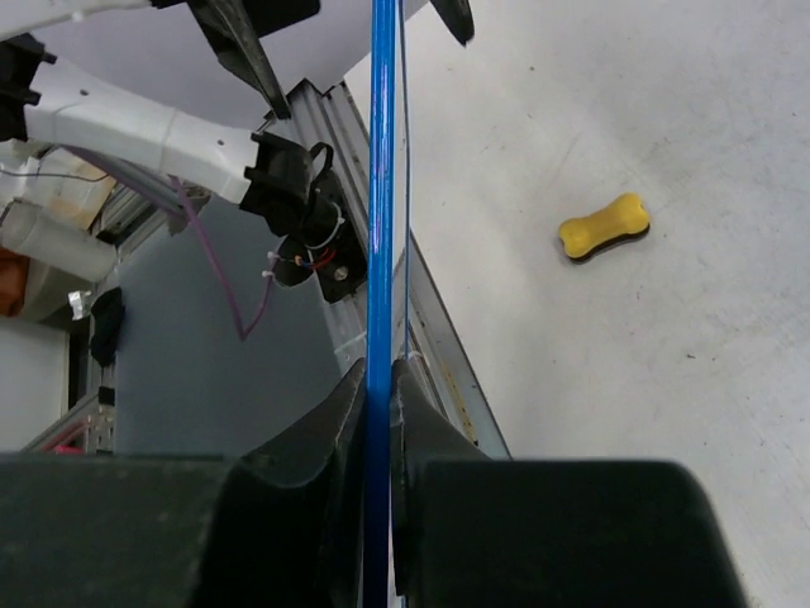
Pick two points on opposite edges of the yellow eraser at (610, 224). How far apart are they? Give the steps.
Real span ≈ 7.3 cm
Edges: (562, 247), (644, 209)
Apparent span = √((644 − 562)² + (247 − 209)²) = 90 px
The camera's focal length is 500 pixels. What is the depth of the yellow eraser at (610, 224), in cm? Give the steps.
Distance = focal length × real span ÷ apparent span = 500 × 7.3 ÷ 90 = 40.6 cm
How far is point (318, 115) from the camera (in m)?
0.76
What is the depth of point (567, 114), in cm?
51.0
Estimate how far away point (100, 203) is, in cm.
100.1
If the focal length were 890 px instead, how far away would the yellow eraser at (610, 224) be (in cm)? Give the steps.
Distance = focal length × real span ÷ apparent span = 890 × 7.3 ÷ 90 = 72.2 cm
